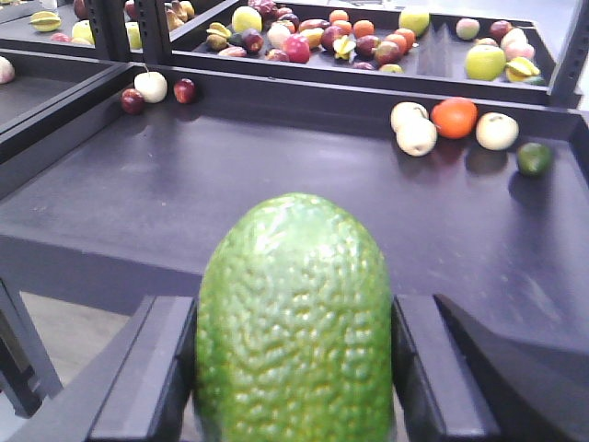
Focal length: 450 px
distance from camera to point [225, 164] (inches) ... 38
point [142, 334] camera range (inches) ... 4
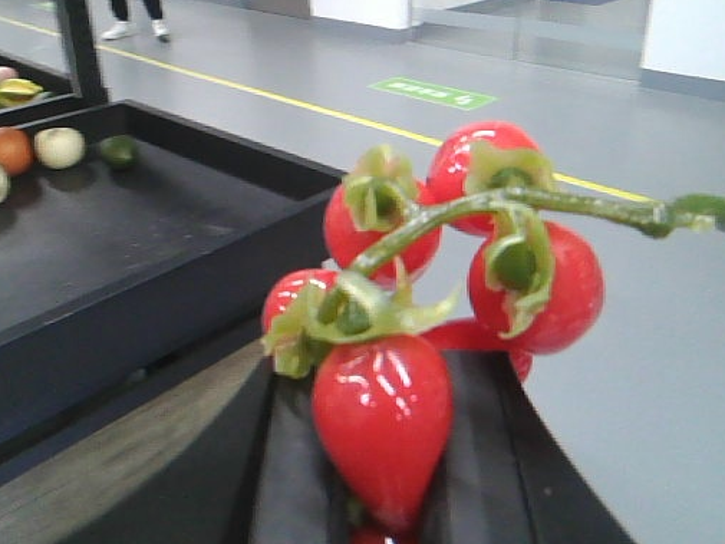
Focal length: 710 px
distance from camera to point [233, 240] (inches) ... 35
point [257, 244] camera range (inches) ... 37
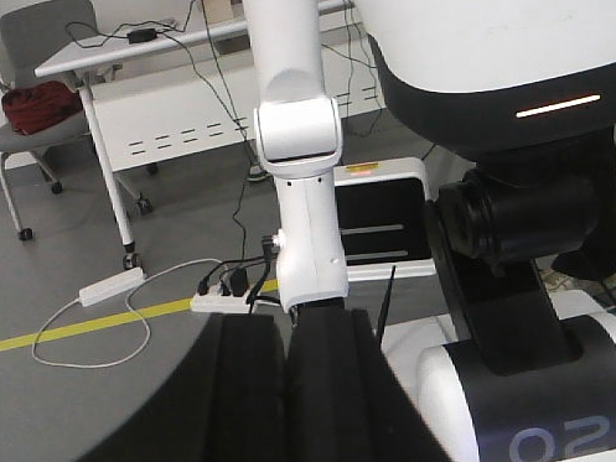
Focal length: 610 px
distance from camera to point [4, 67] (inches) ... 128
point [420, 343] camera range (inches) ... 44
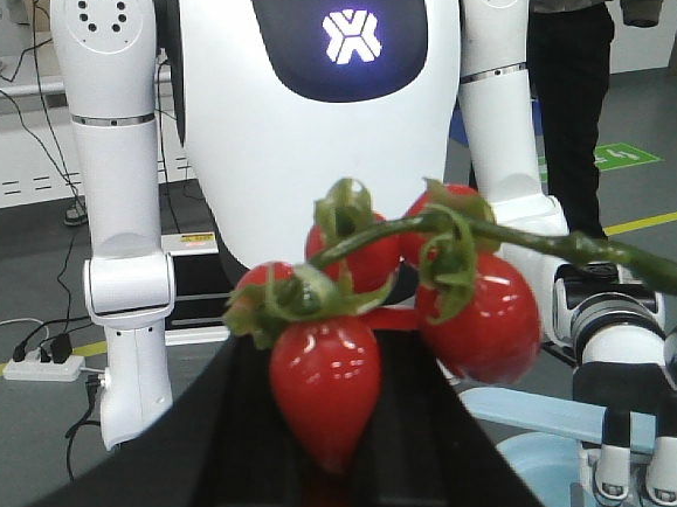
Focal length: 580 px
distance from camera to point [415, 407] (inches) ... 4
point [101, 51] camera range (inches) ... 21
